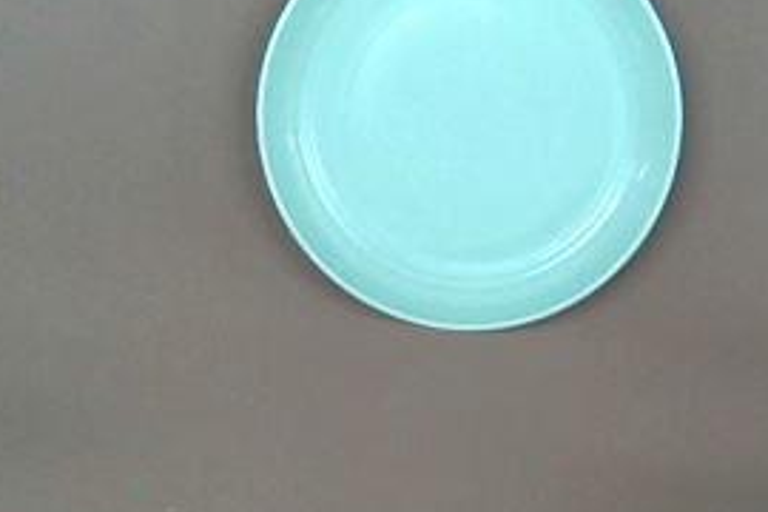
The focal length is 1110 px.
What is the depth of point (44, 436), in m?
0.584
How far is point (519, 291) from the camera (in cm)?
54.8
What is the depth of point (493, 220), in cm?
54.9
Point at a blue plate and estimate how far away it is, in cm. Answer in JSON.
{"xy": [470, 92], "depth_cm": 53.3}
